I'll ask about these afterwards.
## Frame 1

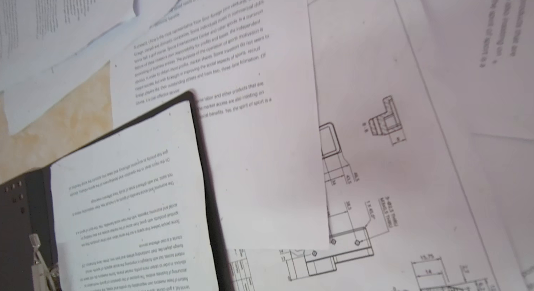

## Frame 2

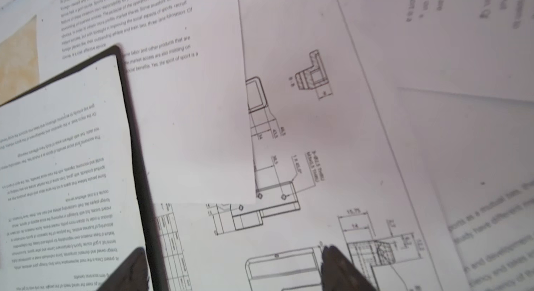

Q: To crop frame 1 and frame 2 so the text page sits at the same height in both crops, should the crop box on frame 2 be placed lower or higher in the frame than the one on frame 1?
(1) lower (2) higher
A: (2) higher
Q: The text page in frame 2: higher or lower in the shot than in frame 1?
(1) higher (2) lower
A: (1) higher
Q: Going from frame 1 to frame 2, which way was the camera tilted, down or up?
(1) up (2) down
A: (2) down
